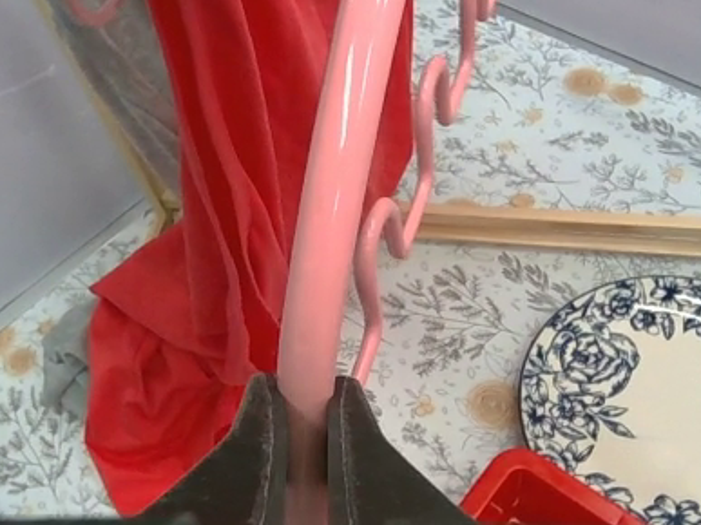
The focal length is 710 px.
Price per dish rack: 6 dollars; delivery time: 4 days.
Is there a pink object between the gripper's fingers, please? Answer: Yes, there is.
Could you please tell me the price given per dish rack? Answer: 6 dollars
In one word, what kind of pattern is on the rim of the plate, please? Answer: Floral
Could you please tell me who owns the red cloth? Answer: Sorry, the photo can't show that.
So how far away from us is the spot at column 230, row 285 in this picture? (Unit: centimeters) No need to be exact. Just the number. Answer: 37
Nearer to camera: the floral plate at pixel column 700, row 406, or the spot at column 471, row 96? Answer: floral plate at pixel column 700, row 406
